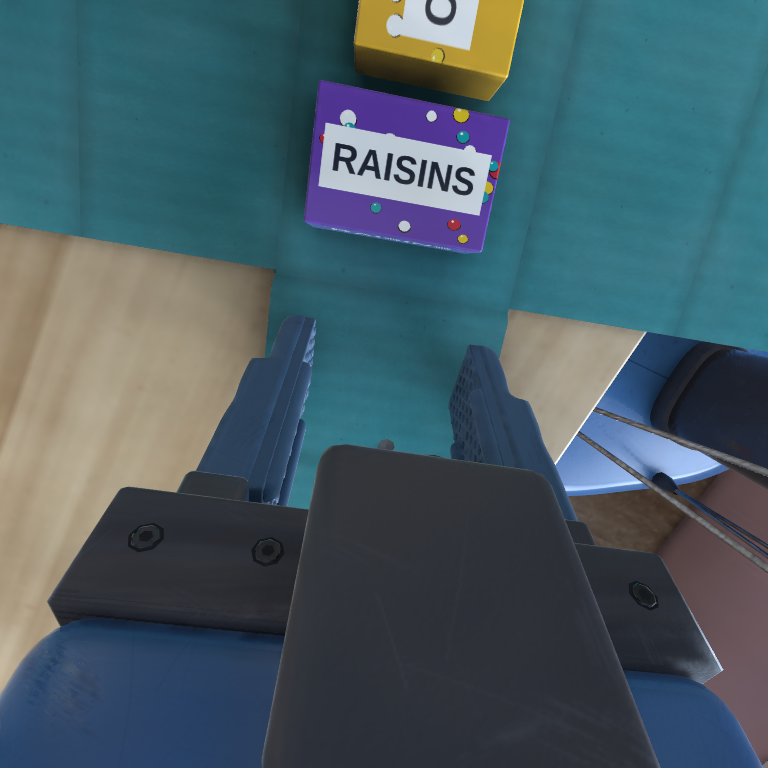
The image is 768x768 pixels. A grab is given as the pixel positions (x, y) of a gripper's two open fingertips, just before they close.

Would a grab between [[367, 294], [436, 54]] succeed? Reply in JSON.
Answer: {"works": false, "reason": "blocked"}

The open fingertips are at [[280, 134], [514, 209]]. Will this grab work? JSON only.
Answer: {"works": true}

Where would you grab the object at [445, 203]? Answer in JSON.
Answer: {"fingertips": [[284, 160], [509, 204]]}

